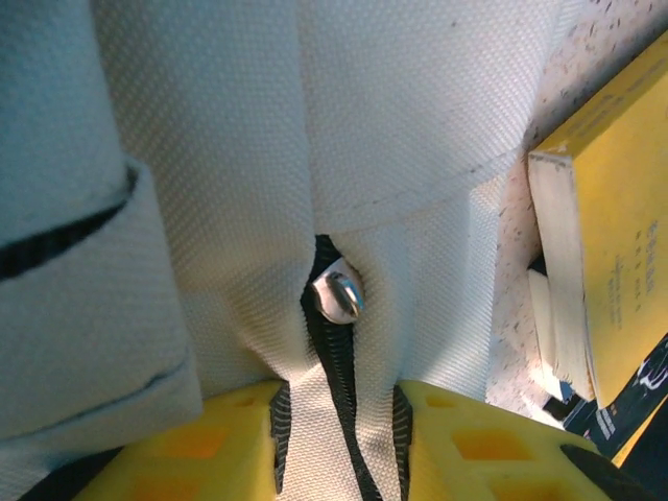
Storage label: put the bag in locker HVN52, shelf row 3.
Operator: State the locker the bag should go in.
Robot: Locker HVN52
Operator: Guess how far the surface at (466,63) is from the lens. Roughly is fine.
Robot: 3 in
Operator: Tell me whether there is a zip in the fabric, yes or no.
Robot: Yes, there is a zip in the fabric.
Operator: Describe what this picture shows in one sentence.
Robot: Two yellow gripper fingers with black ridged pads are positioned on either side of a black zip with a shiny metal slider on pale grey woven fabric, with a yellow book lying on a speckled surface to the right.
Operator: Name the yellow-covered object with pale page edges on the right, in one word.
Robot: Book
